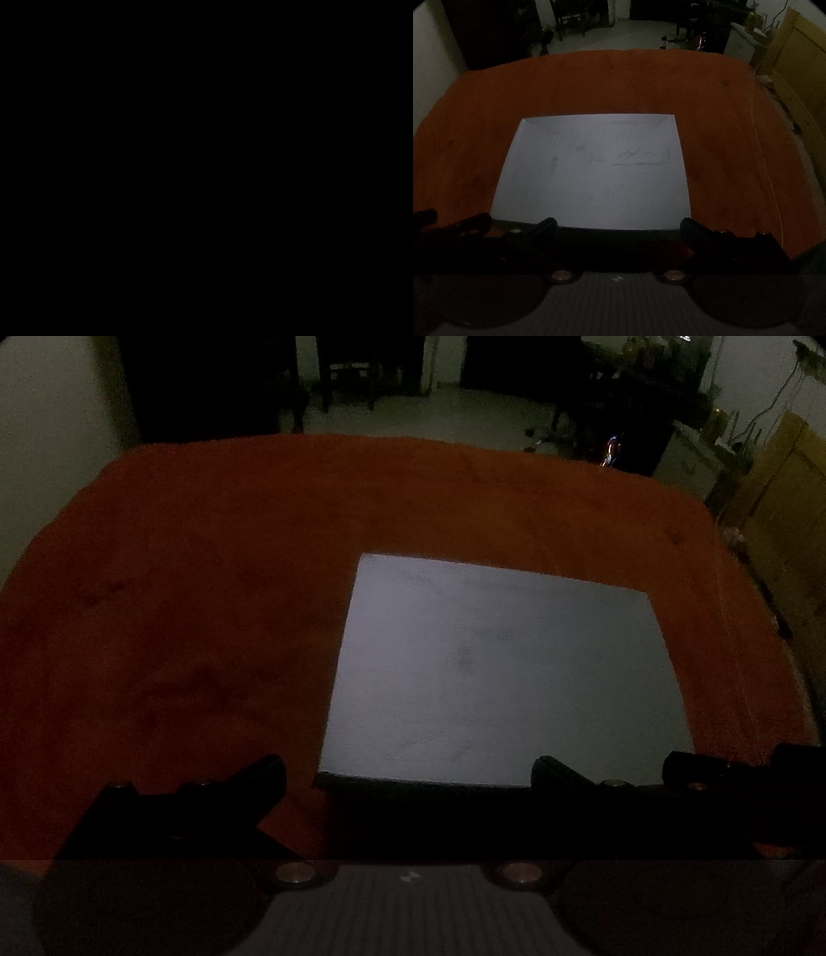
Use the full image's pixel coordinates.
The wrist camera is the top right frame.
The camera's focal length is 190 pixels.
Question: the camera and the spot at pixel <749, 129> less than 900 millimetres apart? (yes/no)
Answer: yes

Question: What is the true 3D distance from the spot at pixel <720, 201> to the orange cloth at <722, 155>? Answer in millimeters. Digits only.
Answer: 153

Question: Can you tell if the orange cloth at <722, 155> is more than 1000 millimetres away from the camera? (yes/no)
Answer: no

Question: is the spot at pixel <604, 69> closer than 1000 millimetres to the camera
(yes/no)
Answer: yes

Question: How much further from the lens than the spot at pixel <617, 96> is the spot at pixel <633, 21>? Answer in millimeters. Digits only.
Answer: 1538

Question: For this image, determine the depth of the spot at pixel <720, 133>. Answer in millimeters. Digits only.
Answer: 569

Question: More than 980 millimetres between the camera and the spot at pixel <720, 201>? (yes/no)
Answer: no

